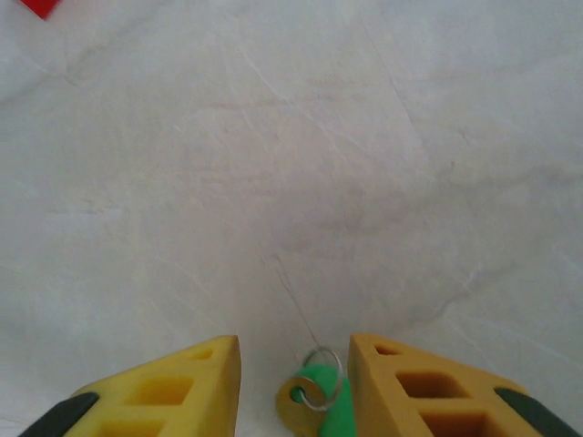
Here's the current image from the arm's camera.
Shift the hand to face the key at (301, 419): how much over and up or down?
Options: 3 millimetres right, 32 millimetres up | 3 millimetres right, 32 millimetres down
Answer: 3 millimetres right, 32 millimetres down
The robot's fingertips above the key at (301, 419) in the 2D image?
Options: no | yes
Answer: yes
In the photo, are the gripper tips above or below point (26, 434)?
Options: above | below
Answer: above
